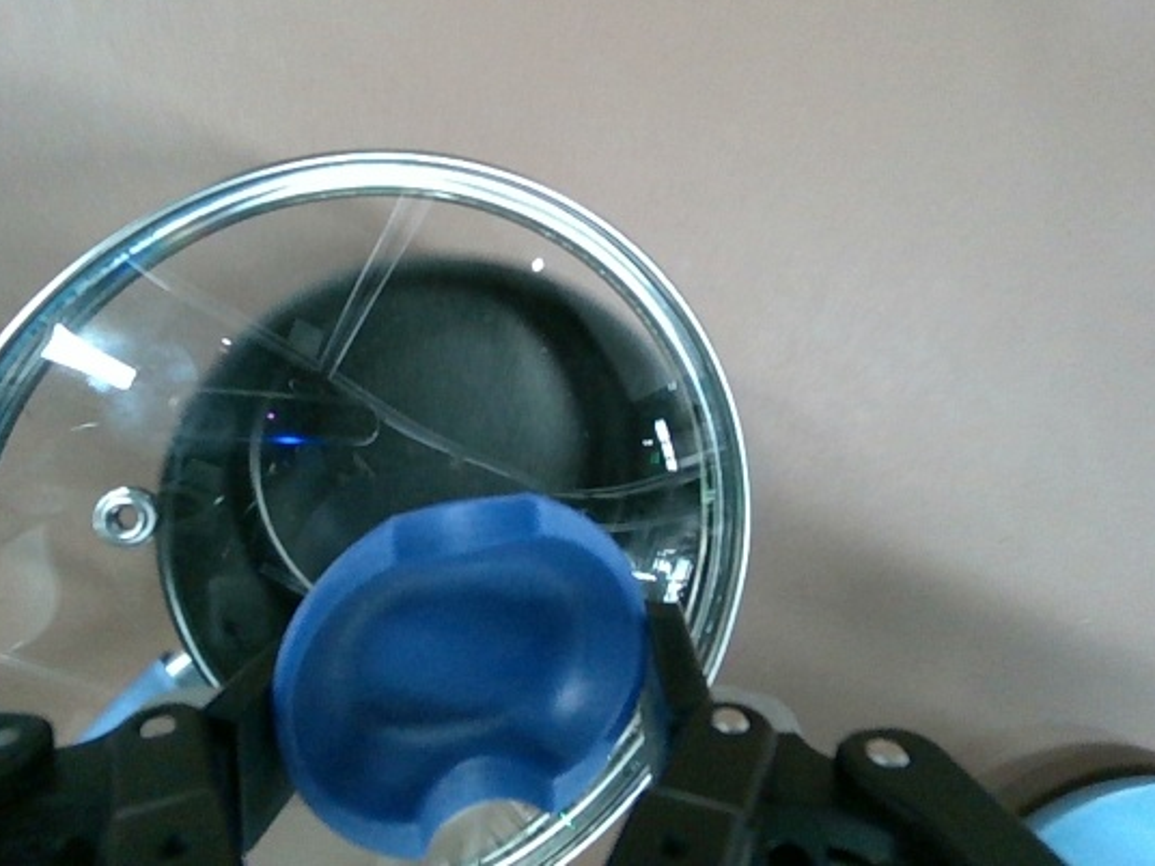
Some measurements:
How far off is the lid knob seen at (x=464, y=673) from whoever took this picture?
A) 135 millimeters B) 234 millimeters
A)

Tell me if the lid knob seen at (x=464, y=673) would slide into a 30 millimeters opening without touching the sides.
A) No B) Yes
A)

